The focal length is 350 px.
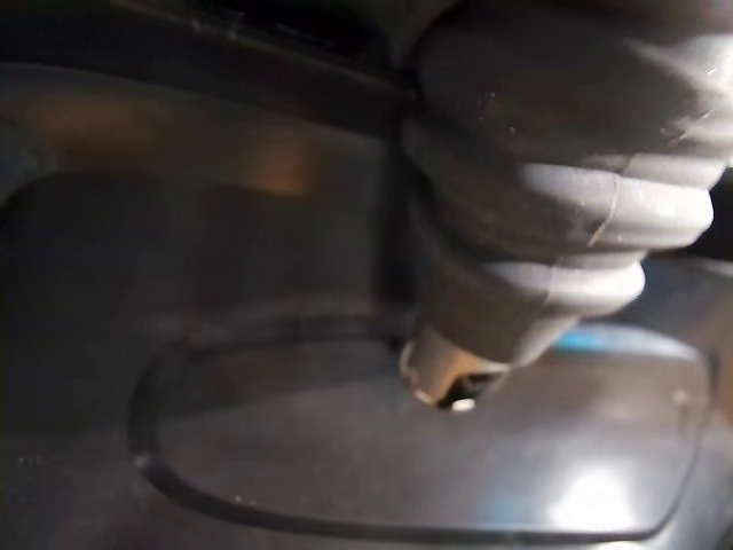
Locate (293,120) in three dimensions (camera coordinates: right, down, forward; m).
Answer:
(-0.019, -0.038, 0.079)

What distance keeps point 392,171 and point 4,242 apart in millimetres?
90

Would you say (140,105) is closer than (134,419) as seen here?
Yes

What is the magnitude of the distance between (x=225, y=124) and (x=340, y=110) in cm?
2.6

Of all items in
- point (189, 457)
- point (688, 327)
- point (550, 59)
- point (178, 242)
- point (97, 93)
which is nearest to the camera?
point (550, 59)

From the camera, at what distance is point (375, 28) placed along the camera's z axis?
6.7cm

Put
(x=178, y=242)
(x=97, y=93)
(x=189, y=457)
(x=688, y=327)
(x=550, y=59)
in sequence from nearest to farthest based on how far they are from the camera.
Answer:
(x=550, y=59)
(x=97, y=93)
(x=178, y=242)
(x=189, y=457)
(x=688, y=327)

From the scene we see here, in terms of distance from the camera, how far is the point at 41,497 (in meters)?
0.09

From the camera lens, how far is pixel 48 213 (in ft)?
0.26

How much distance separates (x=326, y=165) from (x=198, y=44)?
34 mm

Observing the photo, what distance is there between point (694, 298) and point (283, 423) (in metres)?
0.17

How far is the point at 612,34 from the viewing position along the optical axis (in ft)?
0.18

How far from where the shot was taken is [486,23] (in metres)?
0.06

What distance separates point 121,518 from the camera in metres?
0.11

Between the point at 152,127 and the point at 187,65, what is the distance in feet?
0.05

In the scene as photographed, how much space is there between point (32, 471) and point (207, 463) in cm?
4.5

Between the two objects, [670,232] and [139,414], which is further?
[139,414]

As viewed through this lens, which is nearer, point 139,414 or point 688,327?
point 139,414

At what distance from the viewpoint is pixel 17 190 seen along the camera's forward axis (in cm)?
7.4

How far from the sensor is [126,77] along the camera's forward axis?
68mm

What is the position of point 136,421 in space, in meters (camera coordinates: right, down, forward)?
(-0.072, 0.040, 0.104)

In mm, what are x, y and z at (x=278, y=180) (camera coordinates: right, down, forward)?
(-24, -27, 87)

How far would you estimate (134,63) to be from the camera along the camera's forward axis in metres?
0.07
